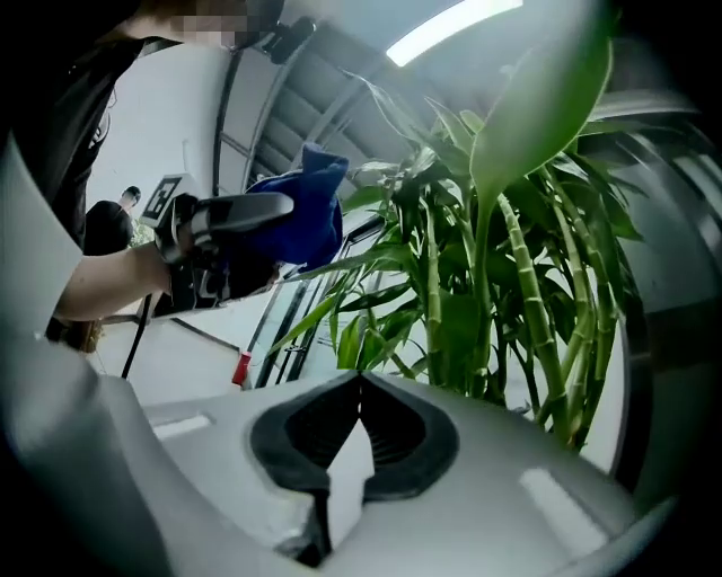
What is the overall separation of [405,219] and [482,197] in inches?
4.06

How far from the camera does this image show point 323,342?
4.638ft

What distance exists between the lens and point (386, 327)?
0.388 m

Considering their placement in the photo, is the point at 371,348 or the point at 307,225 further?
the point at 371,348

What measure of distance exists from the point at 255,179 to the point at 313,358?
3.233m

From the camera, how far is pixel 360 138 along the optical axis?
1623mm

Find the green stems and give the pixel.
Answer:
[529, 286]

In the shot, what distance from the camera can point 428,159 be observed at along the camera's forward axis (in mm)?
223

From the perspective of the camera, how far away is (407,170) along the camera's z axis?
221 mm

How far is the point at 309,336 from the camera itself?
1.613m

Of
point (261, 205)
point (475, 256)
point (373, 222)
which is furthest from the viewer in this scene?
point (373, 222)

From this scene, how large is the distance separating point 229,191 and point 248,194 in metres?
3.745

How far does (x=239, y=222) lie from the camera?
0.401 ft

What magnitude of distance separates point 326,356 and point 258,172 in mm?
3173

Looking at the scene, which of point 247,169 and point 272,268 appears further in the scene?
point 247,169

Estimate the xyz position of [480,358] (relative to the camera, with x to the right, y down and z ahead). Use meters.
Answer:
(0.112, 0.068, 0.137)

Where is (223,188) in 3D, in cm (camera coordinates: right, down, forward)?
(-259.9, -187.5, 241.1)

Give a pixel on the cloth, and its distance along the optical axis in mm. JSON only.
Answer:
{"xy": [296, 214], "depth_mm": 141}

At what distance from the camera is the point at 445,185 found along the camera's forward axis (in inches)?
9.24
